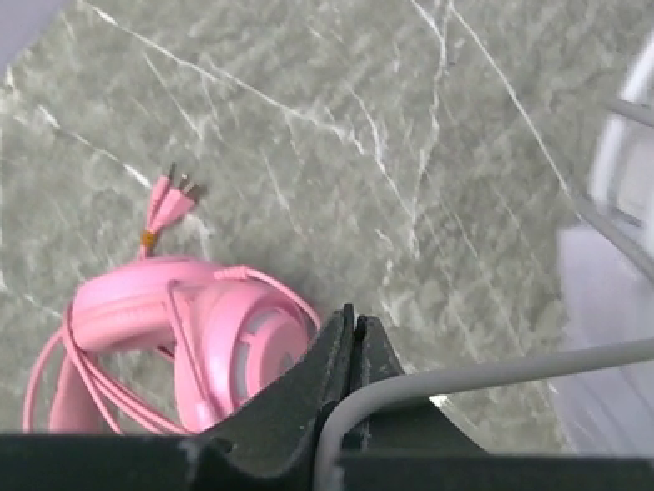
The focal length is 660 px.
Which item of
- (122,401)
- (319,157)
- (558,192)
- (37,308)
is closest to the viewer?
(122,401)

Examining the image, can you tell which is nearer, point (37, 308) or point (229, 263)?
point (229, 263)

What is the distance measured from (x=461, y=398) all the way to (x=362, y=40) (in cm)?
27.8

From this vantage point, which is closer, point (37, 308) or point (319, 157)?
point (319, 157)

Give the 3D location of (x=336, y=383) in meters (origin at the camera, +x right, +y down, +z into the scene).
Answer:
(0.002, 0.021, 0.101)

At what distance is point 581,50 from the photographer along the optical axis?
1.477 feet

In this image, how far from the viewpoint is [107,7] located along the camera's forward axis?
0.59 metres

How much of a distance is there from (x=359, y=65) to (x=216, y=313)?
230 millimetres

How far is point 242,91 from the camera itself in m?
0.53

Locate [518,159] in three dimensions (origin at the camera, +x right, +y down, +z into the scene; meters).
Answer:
(0.133, -0.060, 0.447)

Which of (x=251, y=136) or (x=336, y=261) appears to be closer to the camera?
(x=336, y=261)

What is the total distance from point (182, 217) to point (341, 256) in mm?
134

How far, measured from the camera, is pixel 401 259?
45.6cm

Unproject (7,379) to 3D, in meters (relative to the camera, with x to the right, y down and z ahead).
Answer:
(-0.250, 0.106, 0.533)

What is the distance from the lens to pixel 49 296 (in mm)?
539

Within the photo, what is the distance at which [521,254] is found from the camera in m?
0.43

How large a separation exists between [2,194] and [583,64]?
481 millimetres

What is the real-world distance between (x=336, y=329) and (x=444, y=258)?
32.7 cm

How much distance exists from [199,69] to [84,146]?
0.383 ft

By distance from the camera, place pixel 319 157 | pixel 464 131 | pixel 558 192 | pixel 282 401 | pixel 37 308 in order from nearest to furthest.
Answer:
pixel 282 401
pixel 558 192
pixel 464 131
pixel 319 157
pixel 37 308

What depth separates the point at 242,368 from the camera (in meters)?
0.38

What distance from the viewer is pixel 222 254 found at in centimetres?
50.0

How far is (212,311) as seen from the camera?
0.39 m
